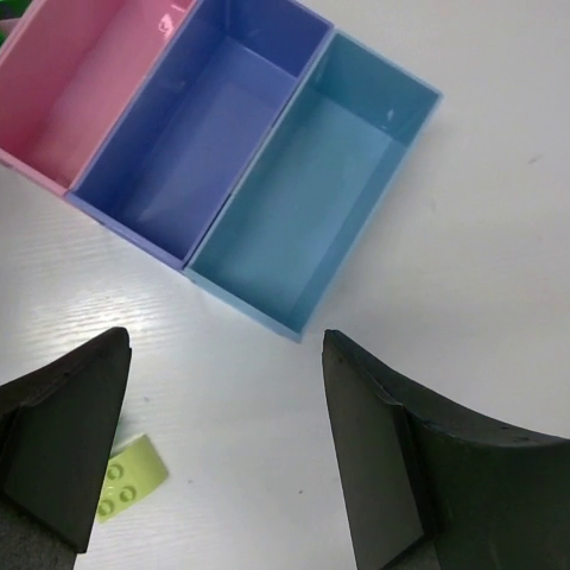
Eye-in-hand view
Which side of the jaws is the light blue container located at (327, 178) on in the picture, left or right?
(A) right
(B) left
A

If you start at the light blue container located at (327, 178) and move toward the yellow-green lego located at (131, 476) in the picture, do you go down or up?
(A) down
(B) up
A

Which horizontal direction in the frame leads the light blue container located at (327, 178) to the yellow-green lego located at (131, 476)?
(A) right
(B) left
B

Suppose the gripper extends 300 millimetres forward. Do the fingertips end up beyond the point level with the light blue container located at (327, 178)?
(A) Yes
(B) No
A

